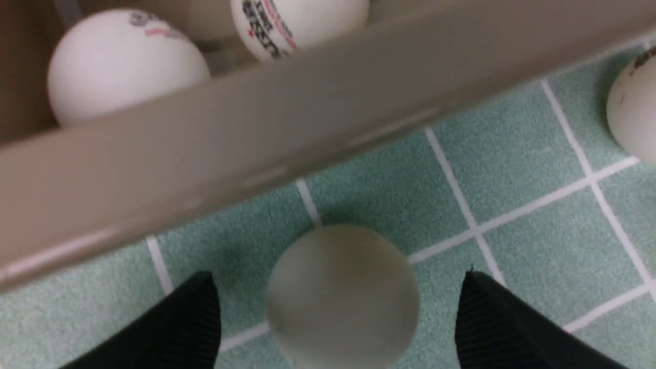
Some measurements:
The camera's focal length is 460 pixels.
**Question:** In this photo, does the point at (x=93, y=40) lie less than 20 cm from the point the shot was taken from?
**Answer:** Yes

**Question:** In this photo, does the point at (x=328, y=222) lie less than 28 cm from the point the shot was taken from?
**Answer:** Yes

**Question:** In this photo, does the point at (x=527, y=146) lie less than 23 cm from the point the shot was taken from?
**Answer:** Yes

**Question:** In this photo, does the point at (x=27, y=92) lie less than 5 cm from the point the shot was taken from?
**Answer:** No

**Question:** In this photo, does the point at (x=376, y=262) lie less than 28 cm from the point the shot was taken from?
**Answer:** Yes

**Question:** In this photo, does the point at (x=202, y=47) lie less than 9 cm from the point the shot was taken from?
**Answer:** No

